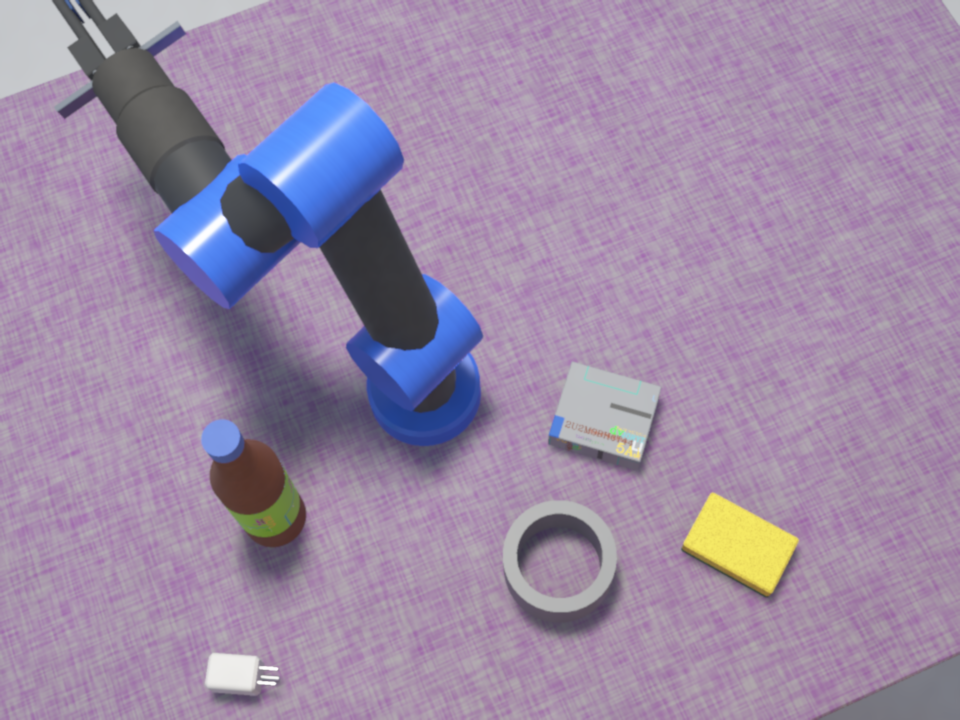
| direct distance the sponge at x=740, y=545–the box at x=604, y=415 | 171 mm |
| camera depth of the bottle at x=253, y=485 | 1054 mm |
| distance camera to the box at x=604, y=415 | 1205 mm |
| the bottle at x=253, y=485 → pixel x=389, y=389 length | 149 mm |
